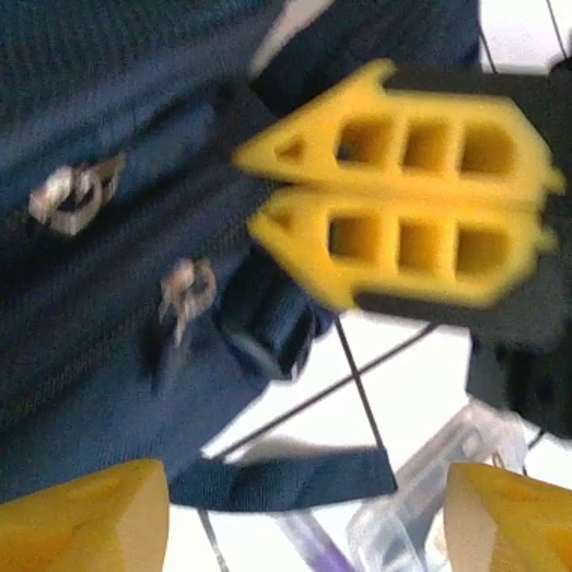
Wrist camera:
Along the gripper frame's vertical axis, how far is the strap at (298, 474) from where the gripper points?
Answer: 5.1 inches down
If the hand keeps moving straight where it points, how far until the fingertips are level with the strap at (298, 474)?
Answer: 5.2 inches
